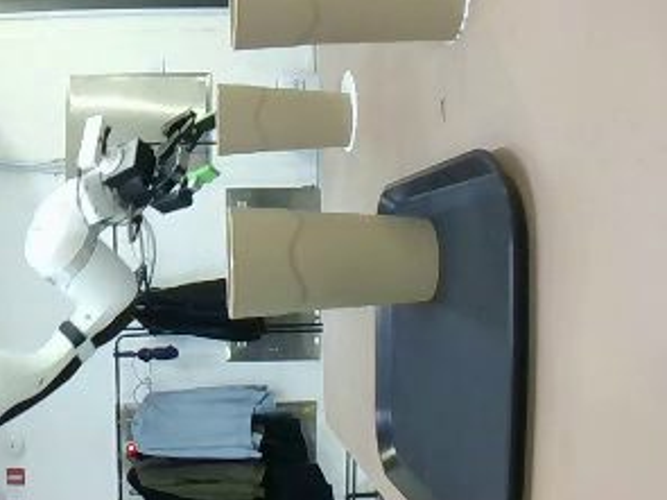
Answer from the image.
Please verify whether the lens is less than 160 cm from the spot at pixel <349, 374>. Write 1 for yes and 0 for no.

1

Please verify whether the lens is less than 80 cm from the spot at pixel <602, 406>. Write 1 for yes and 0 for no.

1

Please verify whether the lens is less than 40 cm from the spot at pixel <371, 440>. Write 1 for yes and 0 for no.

0

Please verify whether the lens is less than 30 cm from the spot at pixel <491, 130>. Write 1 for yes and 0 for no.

0

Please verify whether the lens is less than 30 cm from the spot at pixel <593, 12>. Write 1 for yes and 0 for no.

0

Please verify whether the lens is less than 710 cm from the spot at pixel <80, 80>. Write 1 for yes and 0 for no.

1

